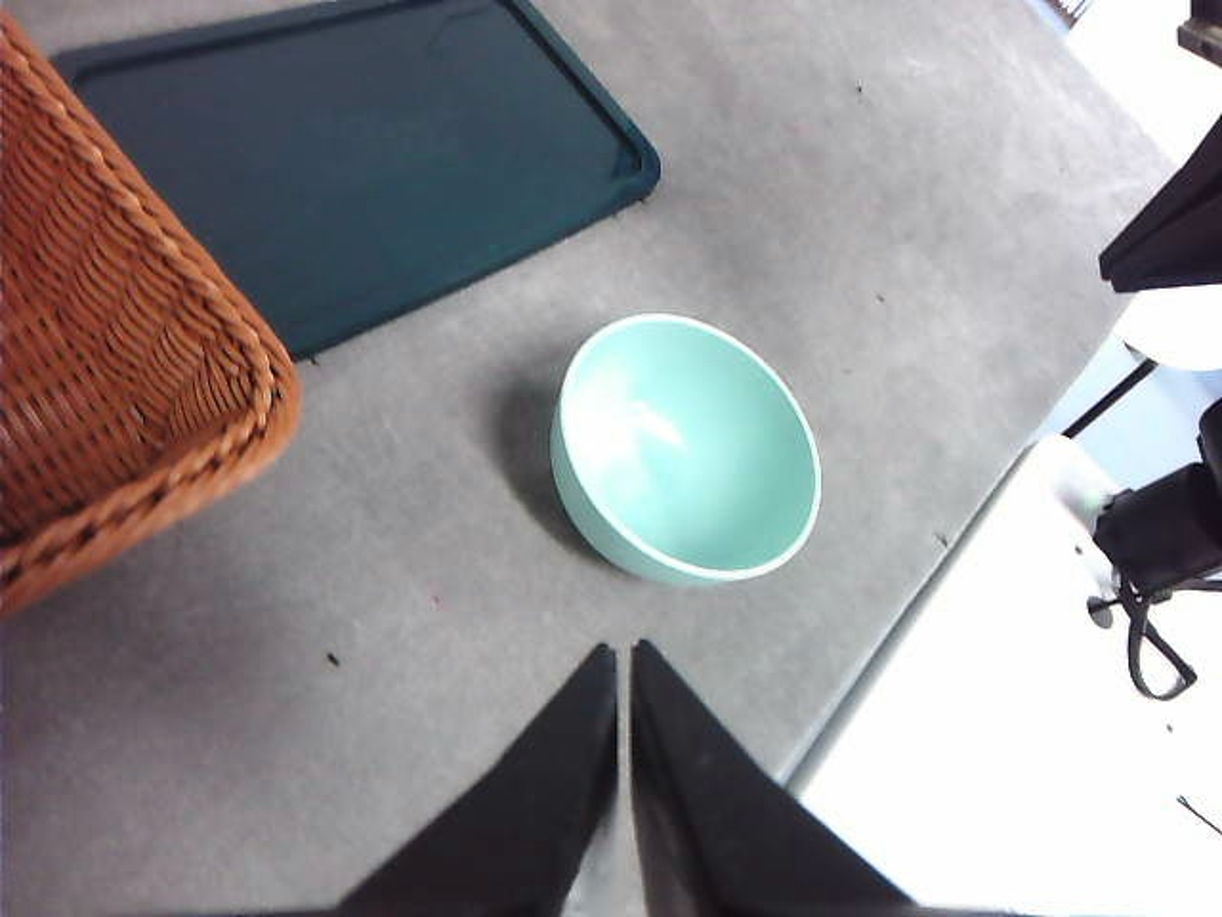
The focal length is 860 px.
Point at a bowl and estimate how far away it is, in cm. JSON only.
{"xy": [684, 457], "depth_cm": 41.9}
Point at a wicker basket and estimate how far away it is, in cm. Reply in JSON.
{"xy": [149, 392], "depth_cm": 30.3}
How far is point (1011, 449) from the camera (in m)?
0.535
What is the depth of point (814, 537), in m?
0.436
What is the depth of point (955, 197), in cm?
63.8
